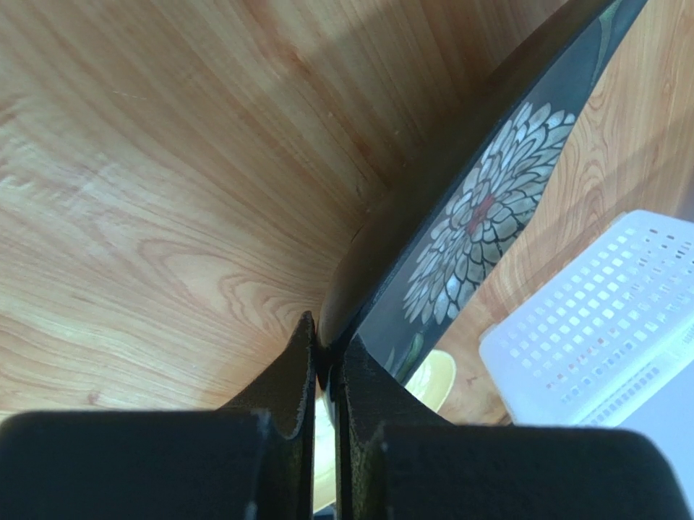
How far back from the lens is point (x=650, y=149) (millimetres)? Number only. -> 374
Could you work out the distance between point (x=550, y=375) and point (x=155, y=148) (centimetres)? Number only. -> 33.4
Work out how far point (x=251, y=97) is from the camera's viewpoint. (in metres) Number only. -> 0.156
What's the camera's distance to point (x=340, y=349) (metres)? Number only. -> 0.112
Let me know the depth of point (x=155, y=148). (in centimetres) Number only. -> 14.8
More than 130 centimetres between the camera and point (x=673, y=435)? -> no
